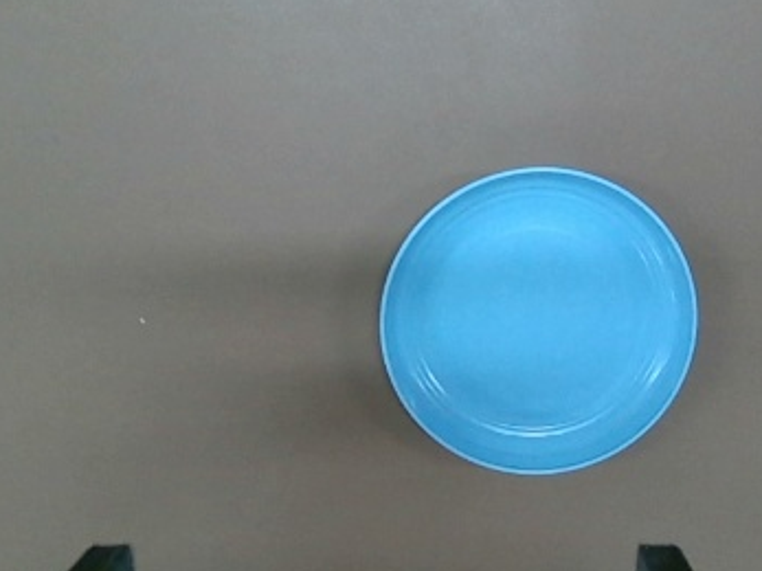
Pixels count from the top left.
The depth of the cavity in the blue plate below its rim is 17 millimetres.
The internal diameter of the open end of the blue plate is 184 millimetres.
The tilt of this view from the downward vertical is 12 degrees.
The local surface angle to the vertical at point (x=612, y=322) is 86 degrees.
